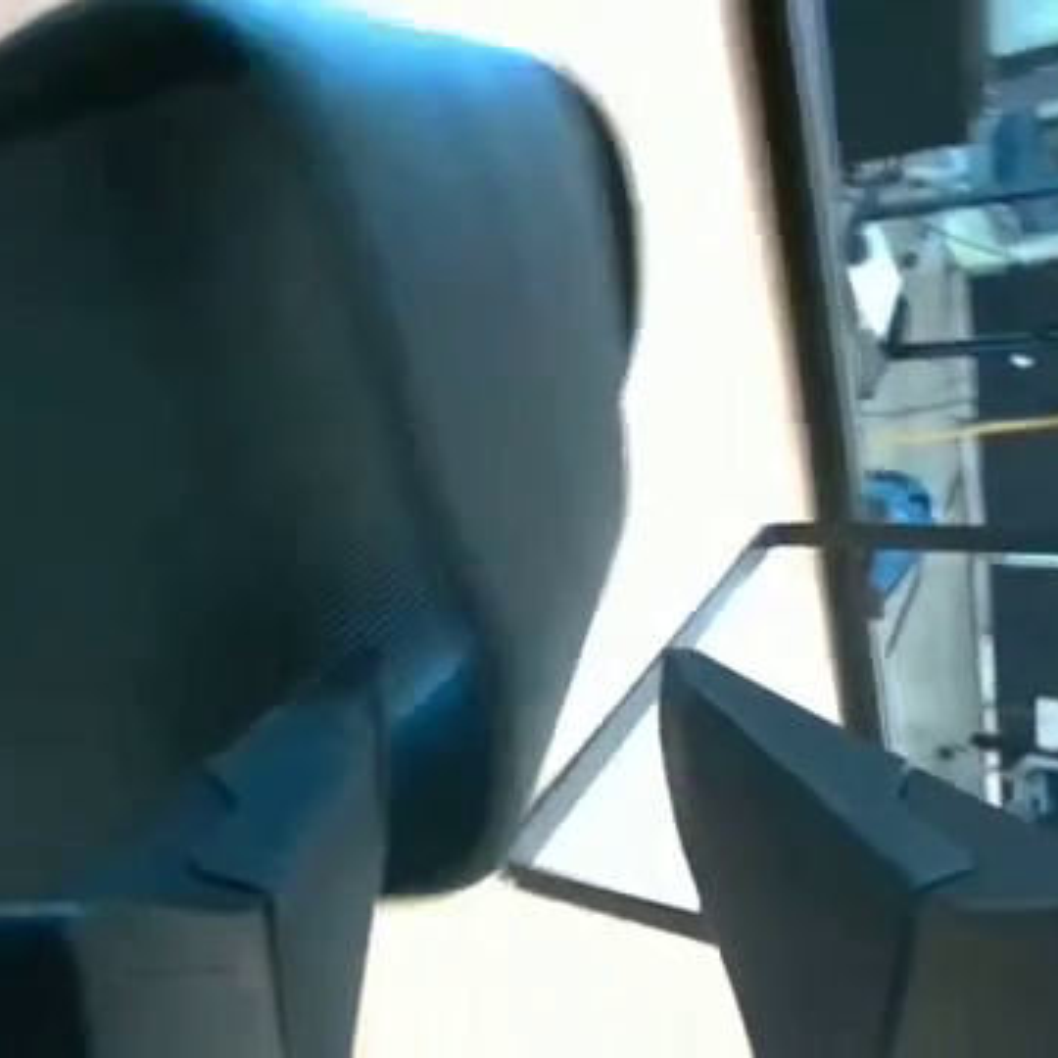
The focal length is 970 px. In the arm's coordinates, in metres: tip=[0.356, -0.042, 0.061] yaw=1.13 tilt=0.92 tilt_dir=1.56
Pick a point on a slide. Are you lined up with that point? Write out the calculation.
Slide: at (51, 442)
Spot straight below the gripper: (523, 687)
Gap right in the image: about -0.035 m
Gap up in the image: about 0.029 m
Image right, in the arm's axes = (cos(yaw), sin(yaw)) = (cos(1.13), sin(1.13)) = (0.427, 0.904)
Image up, in the arm's axes = (-sin(yaw), cos(yaw)) = (-0.904, 0.427)
Move = gap right * image right + gap up * image up = -0.035 * (0.427, 0.904) + 0.029 * (-0.904, 0.427) = (-0.041, -0.019) m
Goal = tip + move = (0.356, -0.042) + (-0.041, -0.019) = (0.315, -0.061) m
Length of the move = sqrt((-0.041)^2 + (-0.019)^2) = 0.045 m
Lined up (within 0.02 m)? 0.045 >= 0.02, so no
